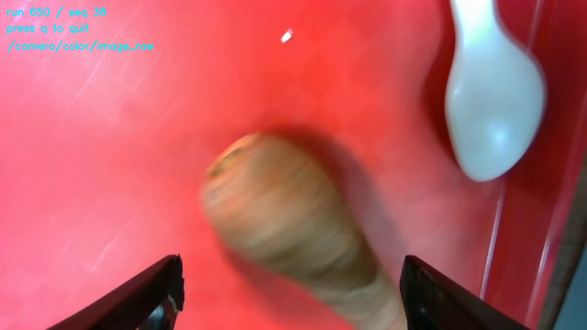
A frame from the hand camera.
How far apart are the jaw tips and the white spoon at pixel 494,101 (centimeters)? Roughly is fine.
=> 9 cm
